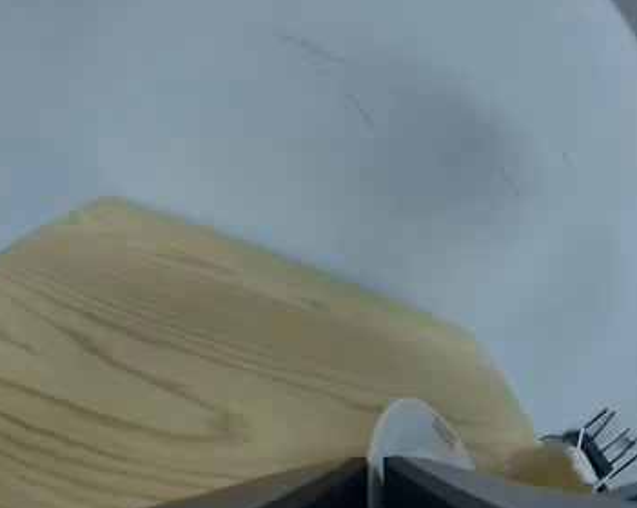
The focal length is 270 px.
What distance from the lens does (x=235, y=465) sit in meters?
0.117

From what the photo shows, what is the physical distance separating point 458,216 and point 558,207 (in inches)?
7.11

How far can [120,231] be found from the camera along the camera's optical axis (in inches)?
10.55

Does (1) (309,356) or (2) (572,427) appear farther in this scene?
(2) (572,427)

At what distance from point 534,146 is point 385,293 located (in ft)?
1.010

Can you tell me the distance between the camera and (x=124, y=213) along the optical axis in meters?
0.304

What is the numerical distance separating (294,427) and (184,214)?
302 millimetres

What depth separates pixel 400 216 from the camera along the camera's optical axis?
0.363 m

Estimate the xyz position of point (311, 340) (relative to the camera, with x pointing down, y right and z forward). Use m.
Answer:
(0.077, -0.008, 0.239)

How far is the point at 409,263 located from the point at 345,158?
0.565ft

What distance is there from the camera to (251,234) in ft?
1.221

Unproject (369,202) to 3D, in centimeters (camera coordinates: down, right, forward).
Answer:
(-6.8, 6.4, 35.6)

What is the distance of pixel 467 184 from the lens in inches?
13.44

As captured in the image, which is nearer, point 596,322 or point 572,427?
point 596,322

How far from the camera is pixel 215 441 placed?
0.414 feet

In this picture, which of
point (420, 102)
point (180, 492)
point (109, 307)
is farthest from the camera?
point (420, 102)

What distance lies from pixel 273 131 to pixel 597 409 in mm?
1255

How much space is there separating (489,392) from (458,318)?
158mm

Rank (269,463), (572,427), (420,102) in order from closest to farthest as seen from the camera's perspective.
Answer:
1. (269,463)
2. (420,102)
3. (572,427)

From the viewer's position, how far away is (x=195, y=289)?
9.39 inches

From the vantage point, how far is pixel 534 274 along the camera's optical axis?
38.6 cm

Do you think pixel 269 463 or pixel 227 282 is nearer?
pixel 269 463

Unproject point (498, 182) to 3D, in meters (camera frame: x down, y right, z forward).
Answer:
(-0.111, 0.243, 0.337)
